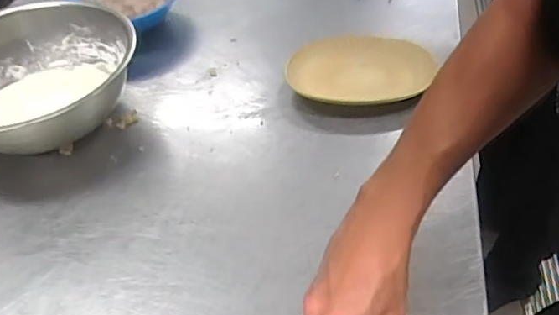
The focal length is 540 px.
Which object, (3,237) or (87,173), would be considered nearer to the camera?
(3,237)

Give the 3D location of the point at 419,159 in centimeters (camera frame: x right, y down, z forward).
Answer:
(11.2, 0.1, 42.2)

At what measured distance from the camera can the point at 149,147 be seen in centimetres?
79.1

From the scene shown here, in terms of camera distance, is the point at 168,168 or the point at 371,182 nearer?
the point at 371,182

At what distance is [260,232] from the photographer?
66.5 centimetres

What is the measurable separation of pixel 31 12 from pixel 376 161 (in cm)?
58.1

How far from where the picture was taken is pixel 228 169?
749 millimetres

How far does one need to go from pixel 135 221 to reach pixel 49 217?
0.365 feet

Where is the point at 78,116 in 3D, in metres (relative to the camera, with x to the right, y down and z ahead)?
(-0.264, -0.054, 0.733)

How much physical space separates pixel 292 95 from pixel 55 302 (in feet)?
1.381

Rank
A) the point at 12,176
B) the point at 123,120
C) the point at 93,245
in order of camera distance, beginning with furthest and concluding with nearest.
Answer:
1. the point at 123,120
2. the point at 12,176
3. the point at 93,245

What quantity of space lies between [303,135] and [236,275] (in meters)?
0.244

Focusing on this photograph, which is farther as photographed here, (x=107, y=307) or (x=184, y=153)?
(x=184, y=153)

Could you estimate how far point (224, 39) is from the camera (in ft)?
3.250

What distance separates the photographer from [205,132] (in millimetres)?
802

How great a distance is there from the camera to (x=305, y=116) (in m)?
0.807

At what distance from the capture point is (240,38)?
3.151 ft

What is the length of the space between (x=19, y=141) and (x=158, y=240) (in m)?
0.221

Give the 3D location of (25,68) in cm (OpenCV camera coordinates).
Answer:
(-40.4, -14.2, 89.1)

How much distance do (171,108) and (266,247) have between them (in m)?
0.305

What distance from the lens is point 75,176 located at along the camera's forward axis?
2.507ft

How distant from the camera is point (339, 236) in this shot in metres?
0.423

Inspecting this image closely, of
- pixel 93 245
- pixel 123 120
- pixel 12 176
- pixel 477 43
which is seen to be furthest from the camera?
pixel 123 120
